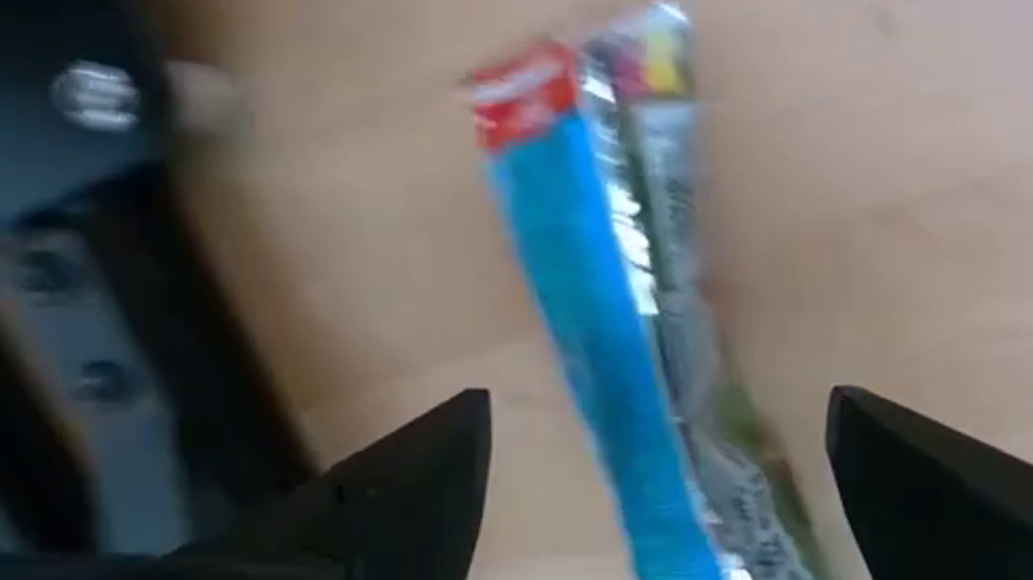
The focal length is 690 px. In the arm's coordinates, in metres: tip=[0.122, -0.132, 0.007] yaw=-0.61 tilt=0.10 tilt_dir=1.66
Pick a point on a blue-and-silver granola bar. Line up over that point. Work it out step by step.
Blue-and-silver granola bar: at (619, 312)
Spot straight below the gripper: (637, 416)
Offset right in the picture ≈ -0.003 m
Offset up in the picture ≈ 0.018 m
Picture right, in the arm's axes = (cos(yaw), sin(yaw)) = (cos(-0.61), sin(-0.61)) = (0.820, -0.573)
Picture up, in the arm's axes = (-sin(yaw), cos(yaw)) = (0.573, 0.820)
Move = offset right · picture right + offset up · picture up = -0.003 · (0.820, -0.573) + 0.018 · (0.573, 0.820) = (0.008, 0.016) m
Goal = tip + move = (0.122, -0.132) + (0.008, 0.016) = (0.130, -0.116) m
Distance to move = √(0.008² + 0.016²) = 0.018 m
Lined up to begin with (within 0.02 m)? 0.018 < 0.02, so yes
